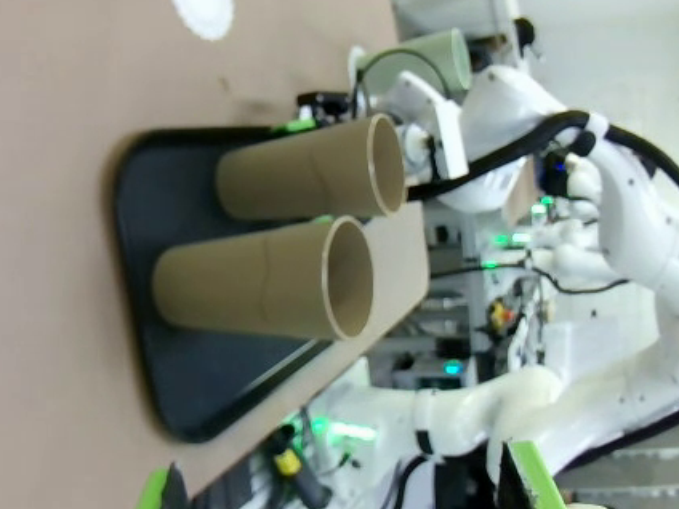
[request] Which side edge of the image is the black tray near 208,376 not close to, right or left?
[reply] right
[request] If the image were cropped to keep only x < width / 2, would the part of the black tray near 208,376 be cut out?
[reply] no
